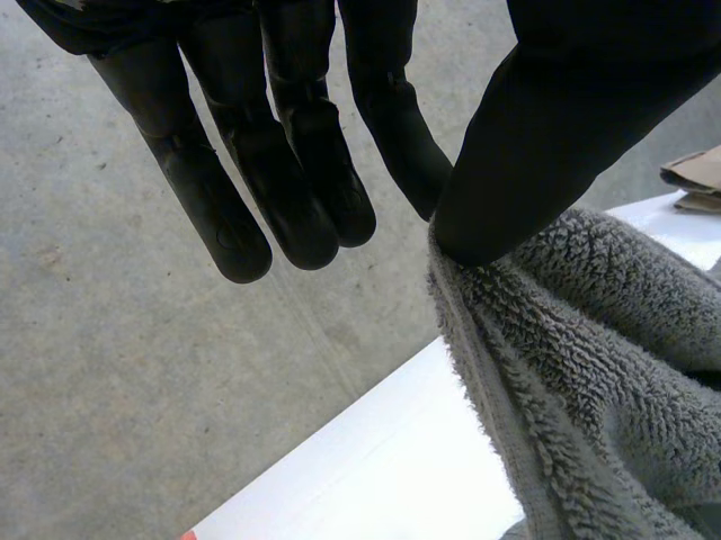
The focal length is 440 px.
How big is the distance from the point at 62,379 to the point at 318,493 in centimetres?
36.1

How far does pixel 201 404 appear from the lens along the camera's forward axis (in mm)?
626

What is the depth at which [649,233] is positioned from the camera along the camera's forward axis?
0.671 meters

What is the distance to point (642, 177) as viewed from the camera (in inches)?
39.88

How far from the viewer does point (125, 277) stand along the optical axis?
604 millimetres

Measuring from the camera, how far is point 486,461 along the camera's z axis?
1.305 ft

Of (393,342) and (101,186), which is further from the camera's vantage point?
(393,342)

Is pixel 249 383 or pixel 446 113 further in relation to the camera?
pixel 446 113

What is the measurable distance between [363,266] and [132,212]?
1.158ft

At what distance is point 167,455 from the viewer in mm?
604

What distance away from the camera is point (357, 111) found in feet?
2.479

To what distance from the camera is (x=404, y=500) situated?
1.348 feet

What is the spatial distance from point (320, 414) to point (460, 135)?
56.1 cm

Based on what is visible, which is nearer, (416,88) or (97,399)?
(97,399)

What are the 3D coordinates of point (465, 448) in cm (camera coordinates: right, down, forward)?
(10.2, 17.2, 43.3)

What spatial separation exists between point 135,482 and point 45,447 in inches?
4.67

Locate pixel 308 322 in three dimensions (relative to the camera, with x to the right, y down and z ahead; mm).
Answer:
(-84, 76, 693)

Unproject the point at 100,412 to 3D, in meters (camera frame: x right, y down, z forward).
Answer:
(-0.344, 0.183, 0.579)

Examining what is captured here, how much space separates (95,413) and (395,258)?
1.626ft

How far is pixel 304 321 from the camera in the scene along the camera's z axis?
2.270 ft

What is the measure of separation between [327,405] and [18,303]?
439mm
